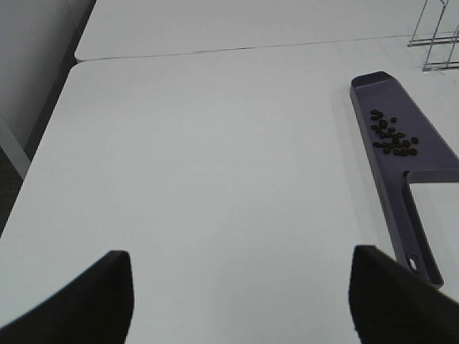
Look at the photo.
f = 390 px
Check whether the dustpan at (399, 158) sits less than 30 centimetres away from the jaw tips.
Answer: No.
